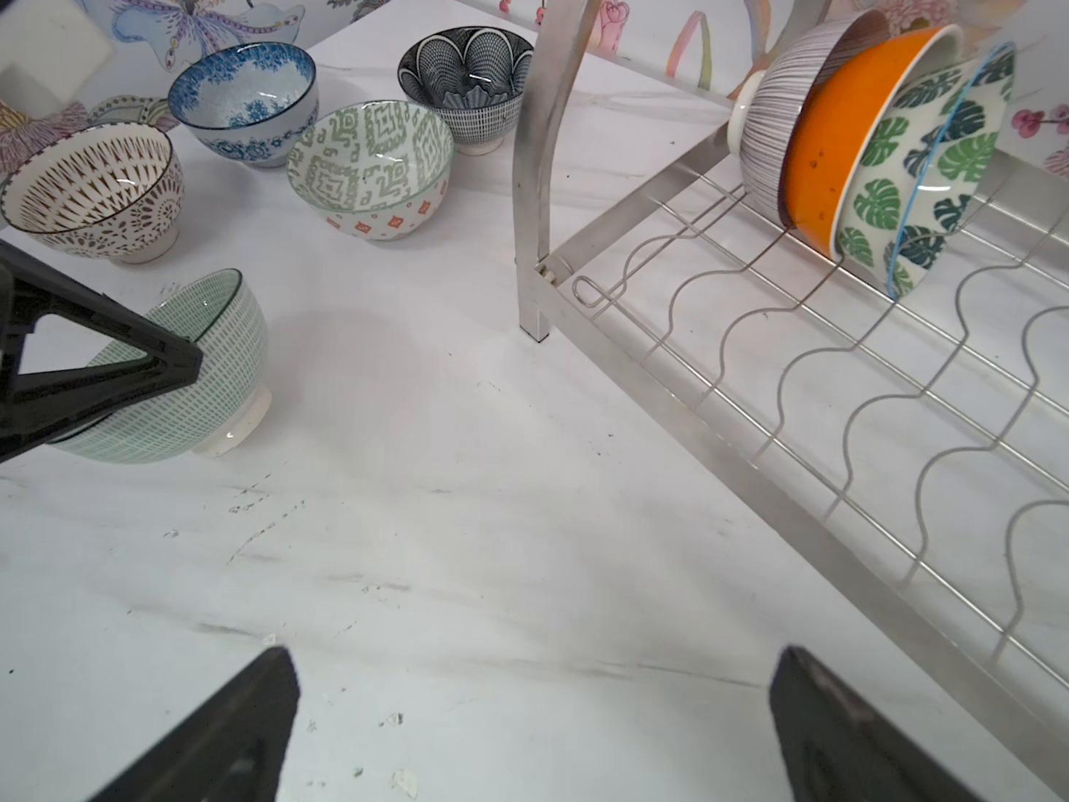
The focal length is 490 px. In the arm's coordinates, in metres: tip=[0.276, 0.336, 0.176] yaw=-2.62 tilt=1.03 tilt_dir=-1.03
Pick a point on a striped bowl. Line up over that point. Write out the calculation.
Striped bowl: pixel (773, 96)
Where the gripper would land: (537, 703)
Offset right in the image ≈ 0.140 m
Offset up in the image ≈ 0.272 m
Image right, in the arm's axes = (cos(yaw), sin(yaw)) = (cos(-2.62), sin(-2.62)) = (-0.867, -0.498)
Image up, in the arm's axes = (-sin(yaw), cos(yaw)) = (0.498, -0.867)
Move = offset right · image right + offset up · image up = 0.140 · (-0.867, -0.498) + 0.272 · (0.498, -0.867) = (0.014, -0.306) m
New position = tip + move = (0.276, 0.336) + (0.014, -0.306) = (0.290, 0.030) m
Distance to move = √(0.014² + (-0.306)²) = 0.306 m
Lined up before moving (within 0.02 m)? 0.306 ≥ 0.02, so no
